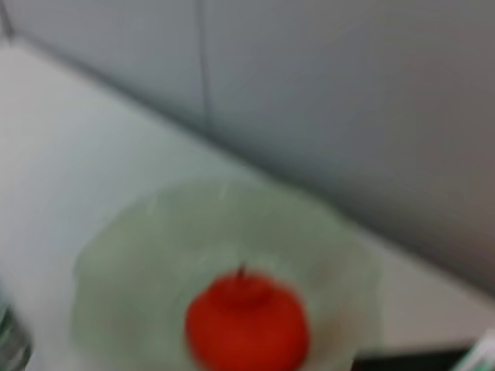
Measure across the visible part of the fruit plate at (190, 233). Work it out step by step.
Actual span ≈ 22.1 cm
Edge pixels: (76, 297), (377, 297)
Apparent span = 377 − 76 = 301 px
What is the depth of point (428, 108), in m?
0.40
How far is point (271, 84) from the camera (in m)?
0.49
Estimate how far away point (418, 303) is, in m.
0.42
